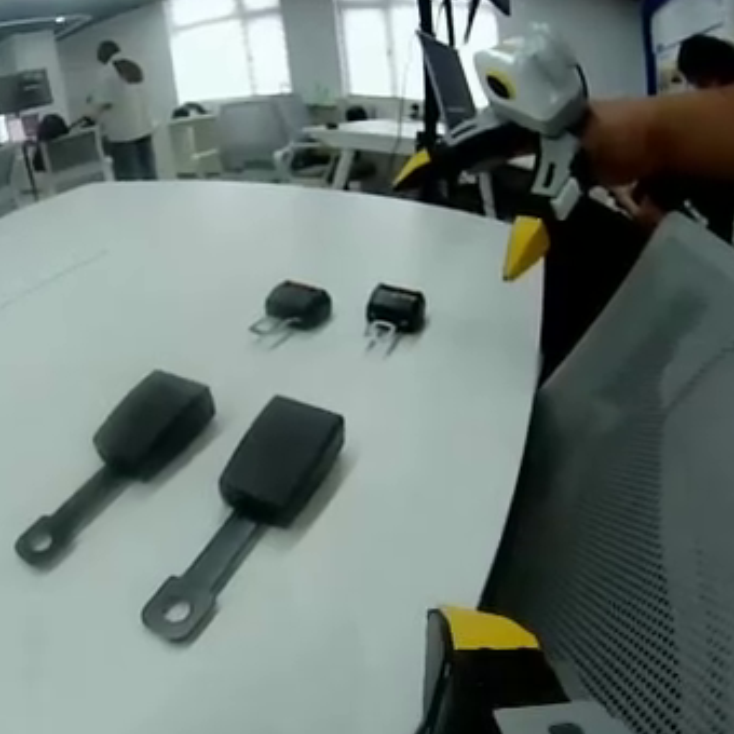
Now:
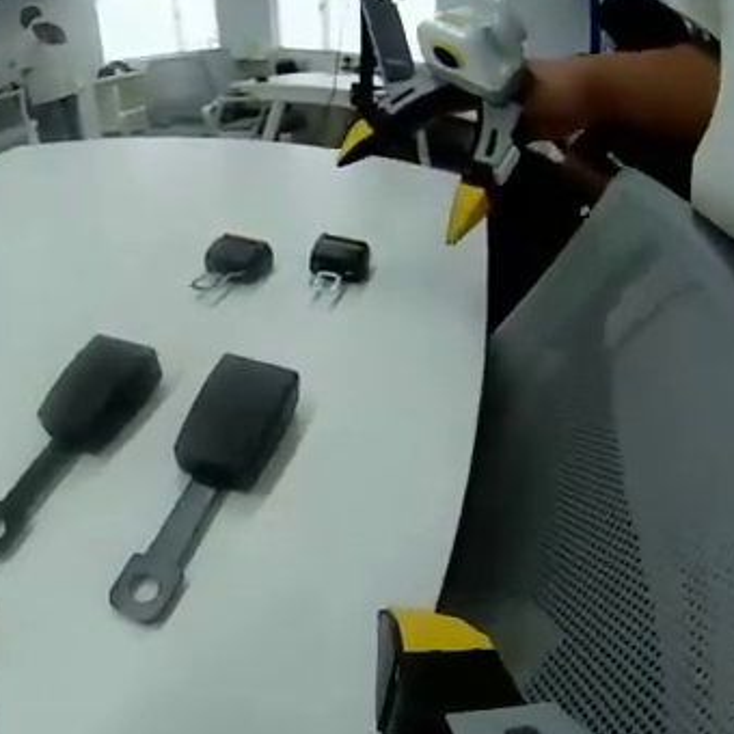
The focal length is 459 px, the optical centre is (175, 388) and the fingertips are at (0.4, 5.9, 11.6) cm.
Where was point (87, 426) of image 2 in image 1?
[139, 455]
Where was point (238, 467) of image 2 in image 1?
[280, 504]
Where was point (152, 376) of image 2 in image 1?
[205, 413]
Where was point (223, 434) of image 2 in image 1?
[268, 471]
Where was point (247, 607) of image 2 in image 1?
[274, 635]
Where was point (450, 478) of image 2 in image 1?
[486, 523]
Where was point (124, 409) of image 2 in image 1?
[176, 441]
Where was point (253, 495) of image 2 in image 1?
[292, 531]
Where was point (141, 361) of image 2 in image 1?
[195, 398]
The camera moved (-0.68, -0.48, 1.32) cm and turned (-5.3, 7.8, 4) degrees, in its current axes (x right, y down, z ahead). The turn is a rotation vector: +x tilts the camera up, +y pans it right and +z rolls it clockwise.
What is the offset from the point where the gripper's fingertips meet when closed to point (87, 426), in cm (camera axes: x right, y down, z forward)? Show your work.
Match in image 1: (139, 455)
Lens distortion: small
With the camera's turn undone = (139, 455) rotated by (5.3, -7.8, -4) degrees = (79, 418)
Disparity in x = 79 - 87 = -8 px, too small to triangulate
Depth by eye ≈ 26.5 cm
Right of the camera = (x - centre x) × depth / focal length = (87 - 175) × 26.5 / 459 = -5.1 cm
Down from the camera = (y - centre y) × depth / focal length = (426 - 388) × 26.5 / 459 = 2.2 cm
From the fingertips = (right, down, depth) - fingertips = (-5.1, 2.2, 26.5) - (0.4, 5.9, 11.6) = (-5.5, -3.7, 14.9) cm
If I closed now, would that point be between the fingertips? no
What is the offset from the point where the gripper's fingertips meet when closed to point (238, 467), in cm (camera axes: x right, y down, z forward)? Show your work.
Match in image 1: (280, 504)
Lens distortion: too large to triangulate
Depth by eye ≈ 23.4 cm
Right of the camera = (x - centre x) × depth / focal length = (238 - 175) × 23.4 / 459 = 3.2 cm
Down from the camera = (y - centre y) × depth / focal length = (467 - 388) × 23.4 / 459 = 4.0 cm
From the fingertips = (right, down, depth) - fingertips = (3.2, 4.0, 23.4) - (0.4, 5.9, 11.6) = (2.8, -1.9, 11.8) cm
If I closed now, would that point be between the fingertips? no
